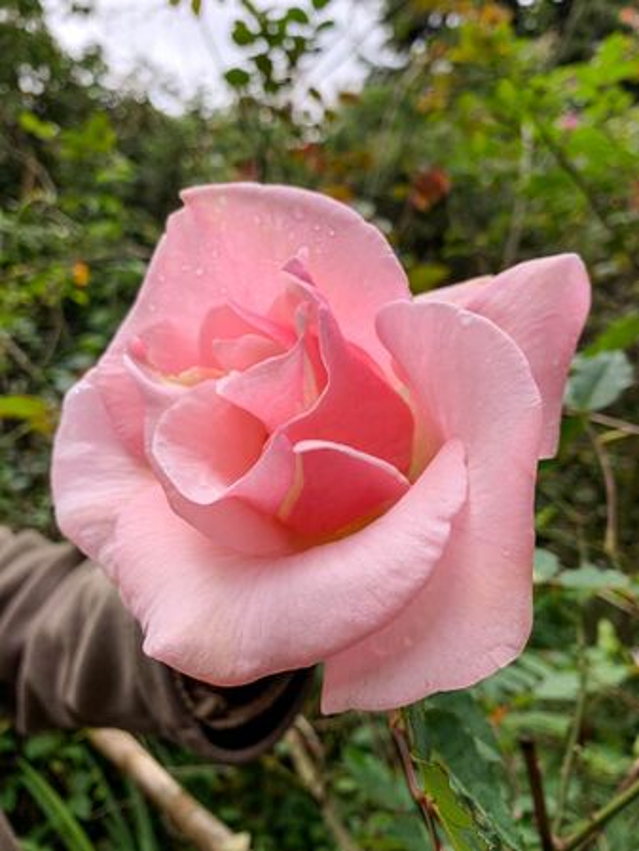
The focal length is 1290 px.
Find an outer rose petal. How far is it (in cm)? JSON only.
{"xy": [482, 531], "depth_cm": 26.0}
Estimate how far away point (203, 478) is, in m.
0.282
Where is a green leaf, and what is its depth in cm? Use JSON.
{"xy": [463, 772], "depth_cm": 32.3}
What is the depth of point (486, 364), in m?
0.262
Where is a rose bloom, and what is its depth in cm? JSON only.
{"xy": [319, 450], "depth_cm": 27.2}
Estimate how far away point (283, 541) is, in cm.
28.4
